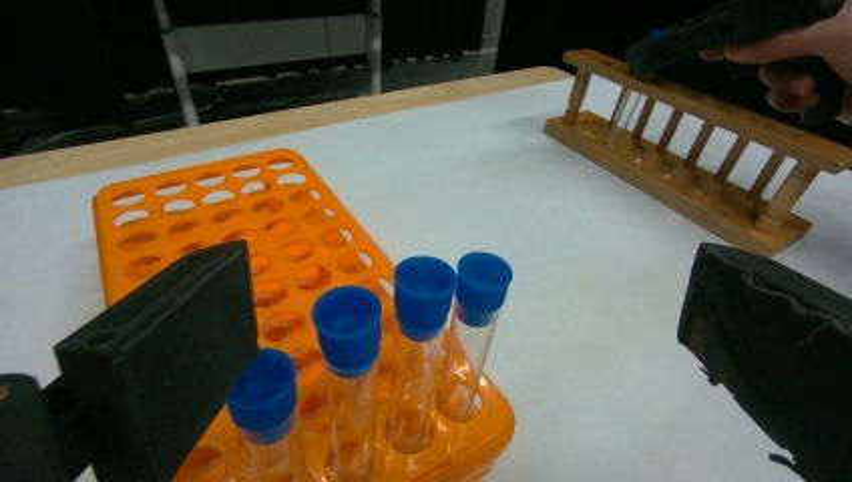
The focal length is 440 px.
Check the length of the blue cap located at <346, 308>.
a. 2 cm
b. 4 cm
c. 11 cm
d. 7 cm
a
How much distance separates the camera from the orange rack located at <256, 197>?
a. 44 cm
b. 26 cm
b
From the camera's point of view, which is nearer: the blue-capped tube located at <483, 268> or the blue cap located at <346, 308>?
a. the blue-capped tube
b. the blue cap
b
